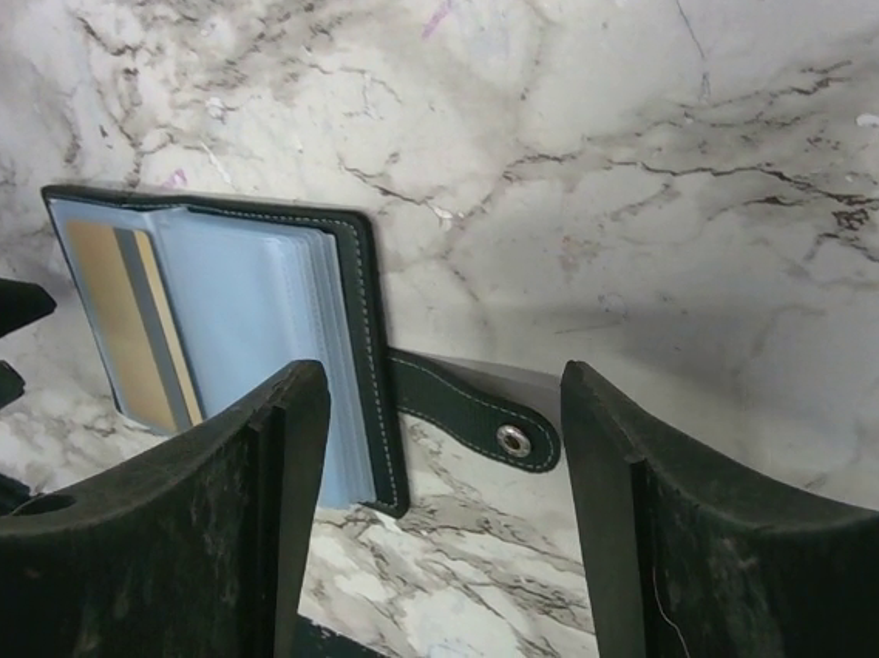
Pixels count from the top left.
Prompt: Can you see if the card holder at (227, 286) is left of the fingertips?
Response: Yep.

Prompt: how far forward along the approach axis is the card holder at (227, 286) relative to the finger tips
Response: 0.053 meters.

